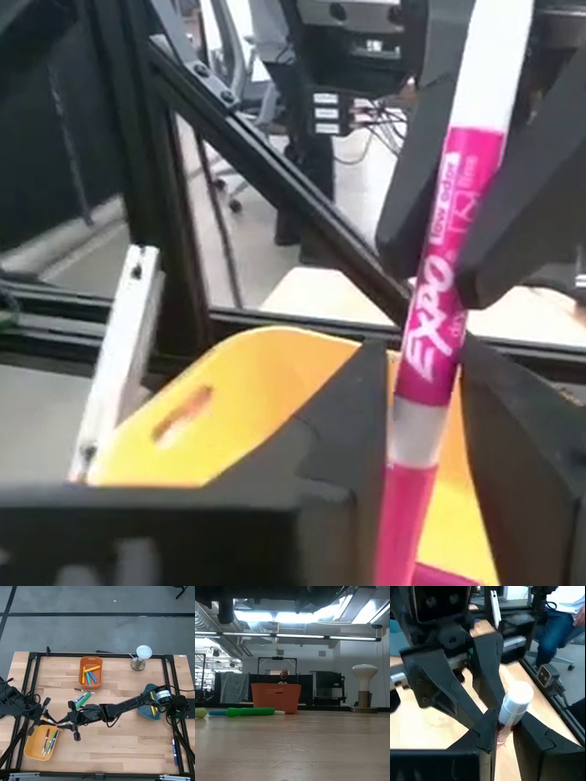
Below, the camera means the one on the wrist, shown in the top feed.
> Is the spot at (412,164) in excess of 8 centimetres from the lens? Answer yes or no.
Yes.
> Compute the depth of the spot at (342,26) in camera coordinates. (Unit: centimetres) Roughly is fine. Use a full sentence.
Measured from the camera, the spot at (342,26) is 18 centimetres away.
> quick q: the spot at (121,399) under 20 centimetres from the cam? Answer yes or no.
No.
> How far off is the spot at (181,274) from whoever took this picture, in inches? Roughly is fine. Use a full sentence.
Measured from the camera, the spot at (181,274) is 16 inches away.
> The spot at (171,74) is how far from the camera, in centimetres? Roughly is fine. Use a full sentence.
The spot at (171,74) is at a depth of 34 centimetres.
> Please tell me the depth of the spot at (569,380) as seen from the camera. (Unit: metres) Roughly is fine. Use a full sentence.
The spot at (569,380) appears at a camera distance of 0.38 metres.
